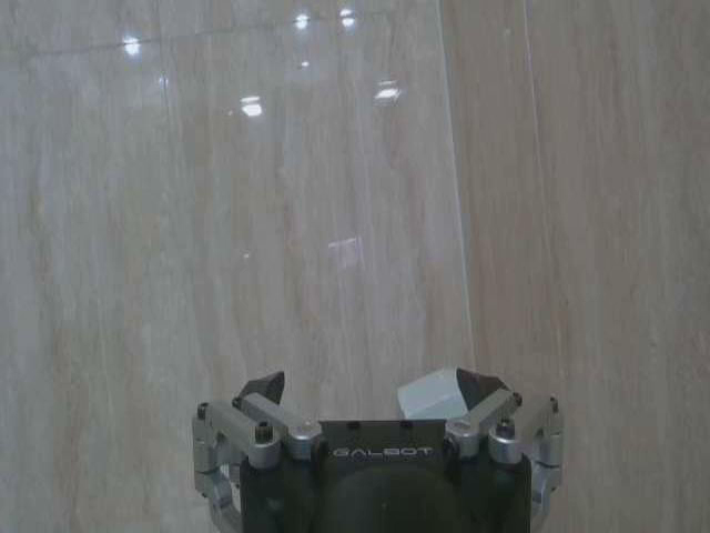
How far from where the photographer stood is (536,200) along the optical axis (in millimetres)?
369

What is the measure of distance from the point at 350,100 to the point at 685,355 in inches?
18.46

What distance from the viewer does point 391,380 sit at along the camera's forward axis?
56.4 centimetres

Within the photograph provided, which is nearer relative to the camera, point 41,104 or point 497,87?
point 497,87

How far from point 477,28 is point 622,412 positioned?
1.220 ft

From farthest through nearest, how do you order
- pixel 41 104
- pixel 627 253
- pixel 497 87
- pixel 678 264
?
1. pixel 41 104
2. pixel 497 87
3. pixel 627 253
4. pixel 678 264

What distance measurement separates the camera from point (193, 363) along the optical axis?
0.55 m

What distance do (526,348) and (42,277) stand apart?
26.82 inches

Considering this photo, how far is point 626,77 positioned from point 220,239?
0.50 meters

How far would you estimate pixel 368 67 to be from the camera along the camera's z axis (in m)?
0.56

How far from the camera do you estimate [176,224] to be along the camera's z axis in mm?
546

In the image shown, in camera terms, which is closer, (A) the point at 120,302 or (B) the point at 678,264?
(B) the point at 678,264

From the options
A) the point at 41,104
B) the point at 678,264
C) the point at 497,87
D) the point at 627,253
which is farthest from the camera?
the point at 41,104

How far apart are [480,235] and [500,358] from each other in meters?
0.13

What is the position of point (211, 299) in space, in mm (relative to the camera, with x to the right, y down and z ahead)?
(-224, 30, 551)

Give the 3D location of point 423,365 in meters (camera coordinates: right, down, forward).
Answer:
(0.104, 0.110, 0.567)

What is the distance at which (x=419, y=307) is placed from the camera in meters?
0.57

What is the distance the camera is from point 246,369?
0.56 metres

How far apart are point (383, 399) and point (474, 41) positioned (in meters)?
0.40

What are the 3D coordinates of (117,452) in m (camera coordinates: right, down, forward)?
(-0.368, 0.207, 0.548)

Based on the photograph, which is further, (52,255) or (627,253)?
(52,255)

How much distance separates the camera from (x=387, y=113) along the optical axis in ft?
1.86

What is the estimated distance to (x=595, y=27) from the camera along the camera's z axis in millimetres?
275
